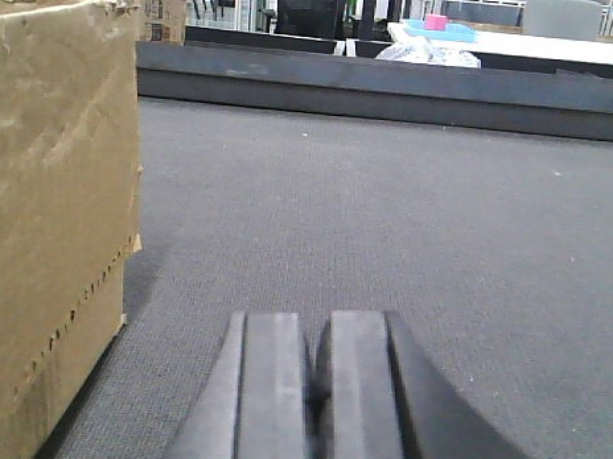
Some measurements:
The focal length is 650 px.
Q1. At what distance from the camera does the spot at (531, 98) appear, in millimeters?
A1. Its depth is about 1002 millimeters.

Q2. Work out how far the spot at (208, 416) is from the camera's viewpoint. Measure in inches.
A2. 3.5 inches, roughly.

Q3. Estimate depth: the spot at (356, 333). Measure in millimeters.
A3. I'd say 105 millimeters.

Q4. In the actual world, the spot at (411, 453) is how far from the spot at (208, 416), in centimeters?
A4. They're about 2.7 centimeters apart.

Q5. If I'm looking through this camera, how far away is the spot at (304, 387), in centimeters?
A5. Roughly 9.3 centimeters.

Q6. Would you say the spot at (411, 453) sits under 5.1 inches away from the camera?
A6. yes

